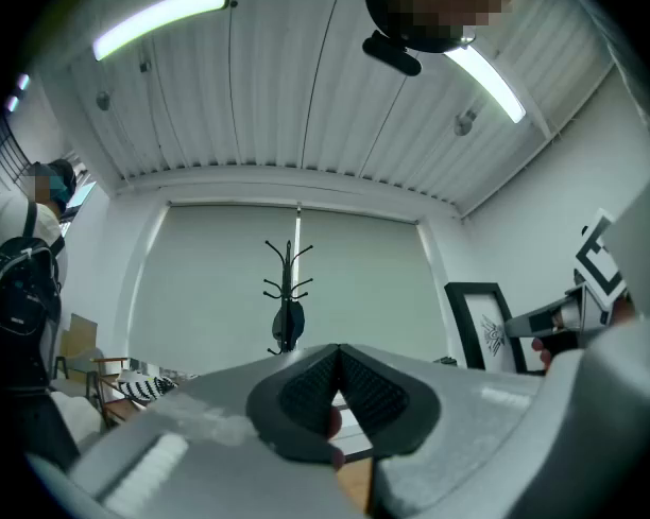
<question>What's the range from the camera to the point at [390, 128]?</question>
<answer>1275 mm.</answer>
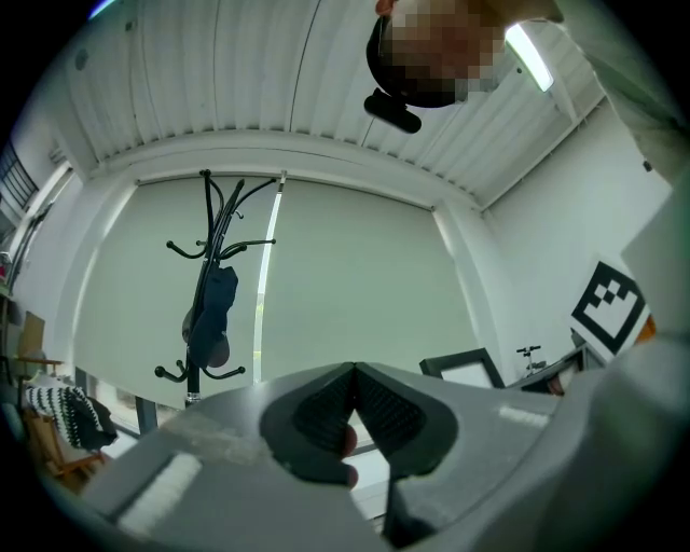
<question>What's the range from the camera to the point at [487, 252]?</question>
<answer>1592 mm.</answer>
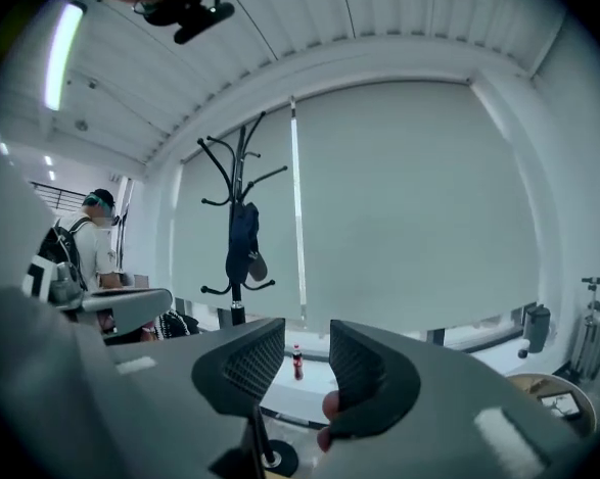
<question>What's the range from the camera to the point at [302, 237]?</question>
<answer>1004 mm.</answer>
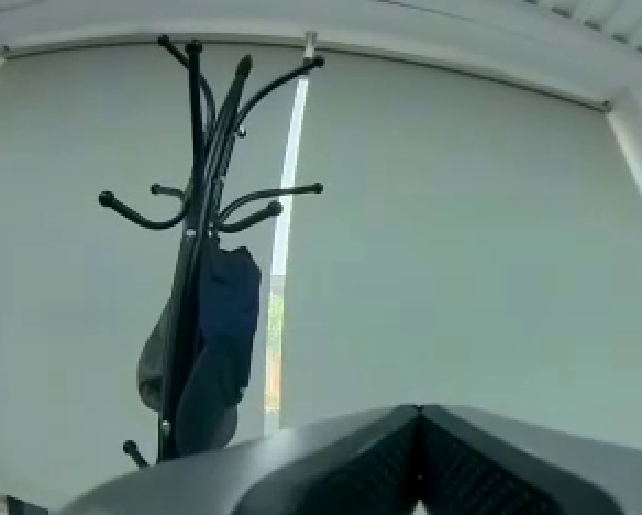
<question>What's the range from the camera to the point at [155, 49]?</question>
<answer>1372 mm.</answer>
